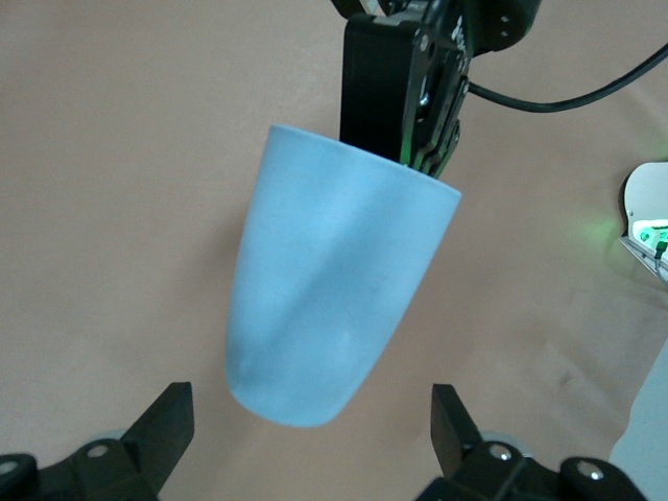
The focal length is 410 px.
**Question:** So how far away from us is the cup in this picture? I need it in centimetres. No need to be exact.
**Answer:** approximately 12 cm

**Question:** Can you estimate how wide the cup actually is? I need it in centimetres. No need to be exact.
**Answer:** approximately 6 cm

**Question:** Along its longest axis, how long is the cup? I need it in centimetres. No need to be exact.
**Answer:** approximately 9 cm

